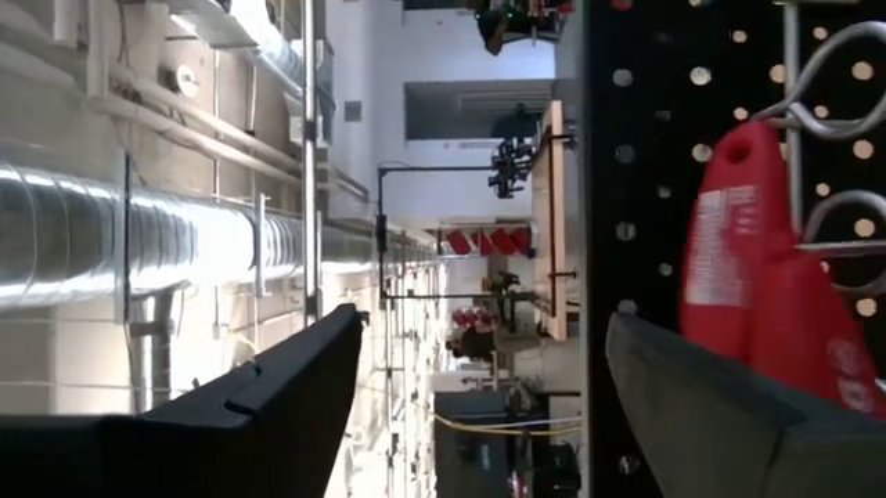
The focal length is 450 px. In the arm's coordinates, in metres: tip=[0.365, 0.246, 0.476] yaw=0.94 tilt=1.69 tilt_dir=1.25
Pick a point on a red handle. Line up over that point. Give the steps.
Red handle: at (775, 332)
Where the gripper would land: (776, 355)
Error right in the image ≈ 0.005 m
Error up in the image ≈ -0.003 m
Image right, in the arm's axes = (cos(yaw), sin(yaw)) = (cos(0.94), sin(0.94)) = (0.590, 0.808)
Image up, in the arm's axes = (-sin(yaw), cos(yaw)) = (-0.808, 0.590)
Move = error right × image right + error up × image up = 0.005 × (0.590, 0.808) + (-0.003) × (-0.808, 0.590) = (0.005, 0.002) m
New position = tip + move = (0.365, 0.246) + (0.005, 0.002) = (0.370, 0.248) m
Distance to move = √(0.005² + 0.002²) = 0.005 m
Lined up already (within 0.02 m)? 0.005 < 0.02, so yes
